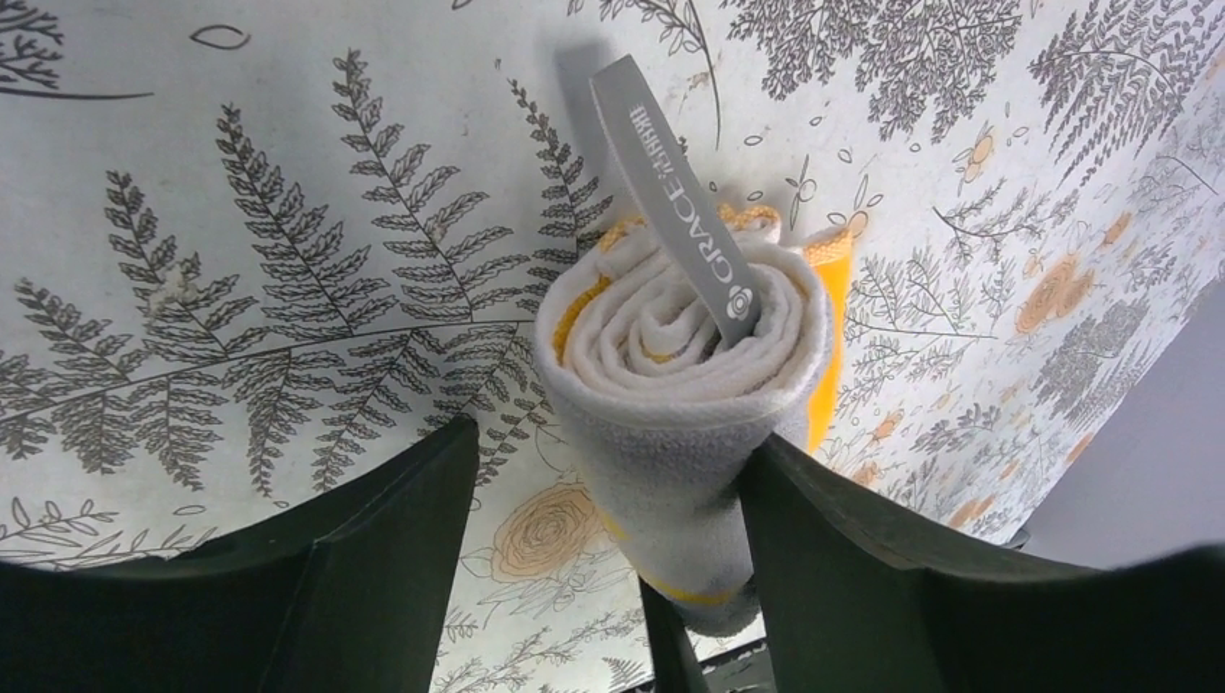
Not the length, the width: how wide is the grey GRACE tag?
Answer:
12 millimeters
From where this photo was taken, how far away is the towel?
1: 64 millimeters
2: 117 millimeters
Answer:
2
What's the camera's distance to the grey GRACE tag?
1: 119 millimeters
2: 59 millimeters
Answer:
1
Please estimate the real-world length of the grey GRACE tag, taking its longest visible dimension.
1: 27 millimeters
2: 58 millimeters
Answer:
2
